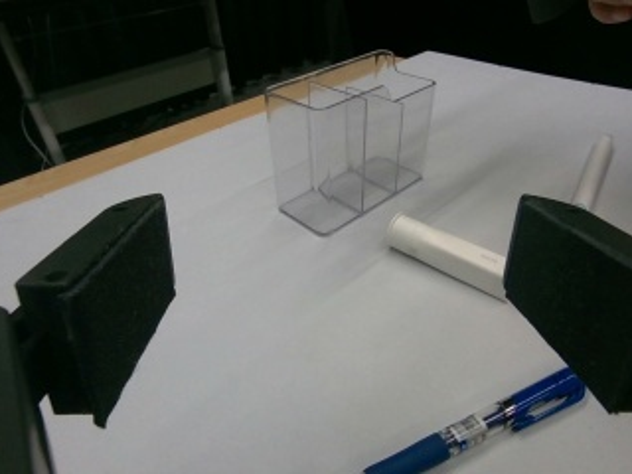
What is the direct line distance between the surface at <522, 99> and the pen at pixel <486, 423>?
roughly 17.4 inches
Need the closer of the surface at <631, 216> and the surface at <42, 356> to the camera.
The closer one is the surface at <42, 356>.
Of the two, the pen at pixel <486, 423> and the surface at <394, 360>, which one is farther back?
I'd go with the surface at <394, 360>.
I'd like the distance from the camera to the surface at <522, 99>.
Around 20.5 inches.
